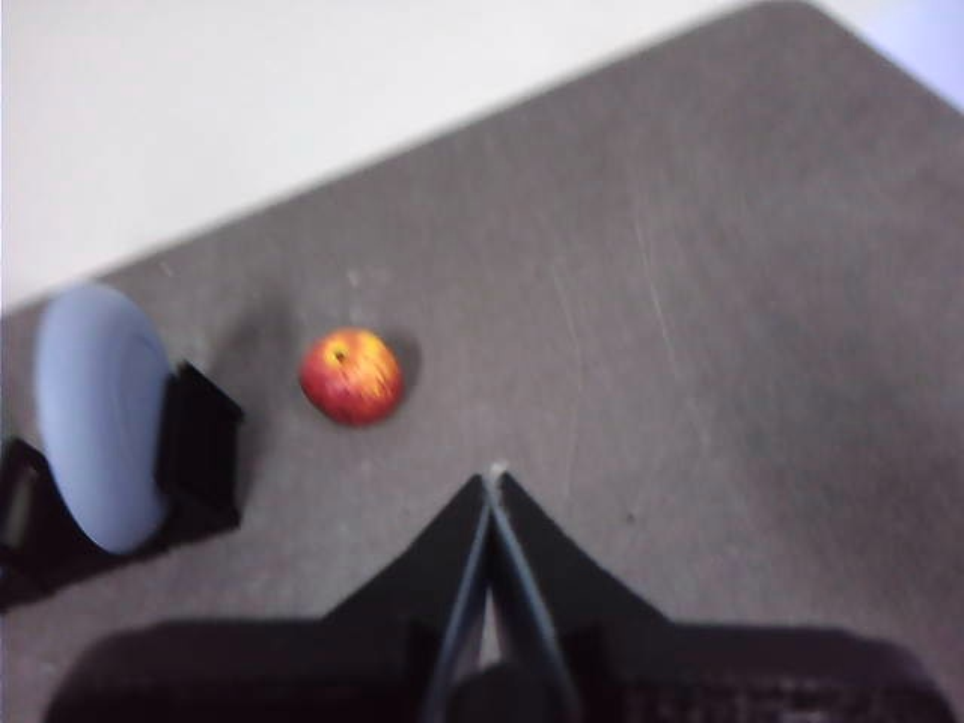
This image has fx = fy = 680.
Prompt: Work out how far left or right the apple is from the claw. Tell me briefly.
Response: The left/right displacement of the apple relative to the tool tip is 10.4 cm left.

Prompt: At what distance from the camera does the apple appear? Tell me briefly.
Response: From where the picture was taken, the apple is about 49.7 cm away.

